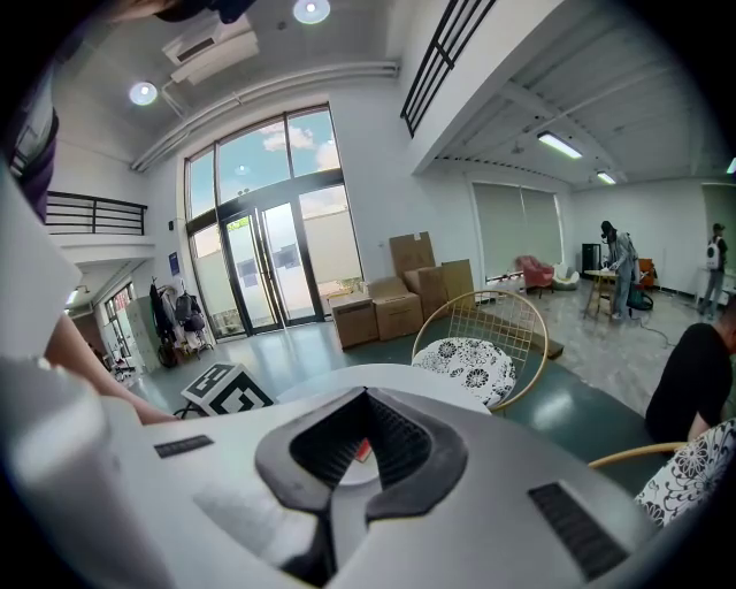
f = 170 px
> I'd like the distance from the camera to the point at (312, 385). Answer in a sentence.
Measured from the camera, the point at (312, 385) is 42.9 centimeters away.
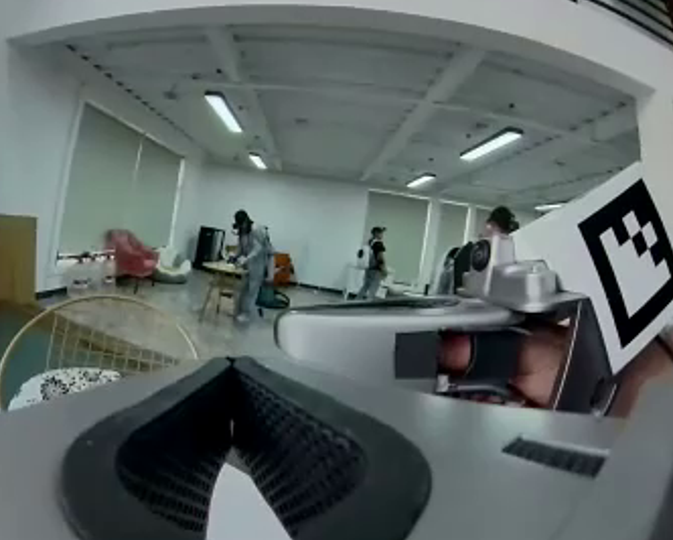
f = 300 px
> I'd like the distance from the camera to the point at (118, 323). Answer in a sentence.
Measured from the camera, the point at (118, 323) is 247.0 centimeters away.
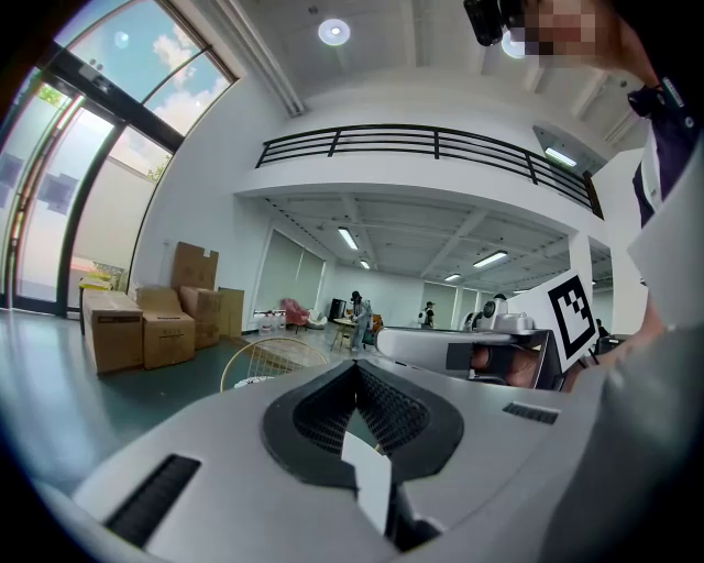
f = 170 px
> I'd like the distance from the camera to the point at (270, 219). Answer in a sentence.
Measured from the camera, the point at (270, 219) is 313.8 centimeters away.
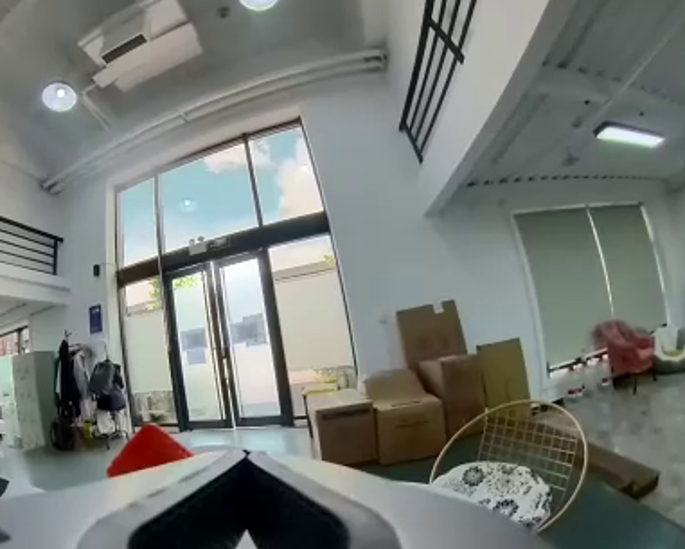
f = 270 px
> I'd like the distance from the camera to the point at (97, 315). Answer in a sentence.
Measured from the camera, the point at (97, 315) is 283.8 centimeters away.
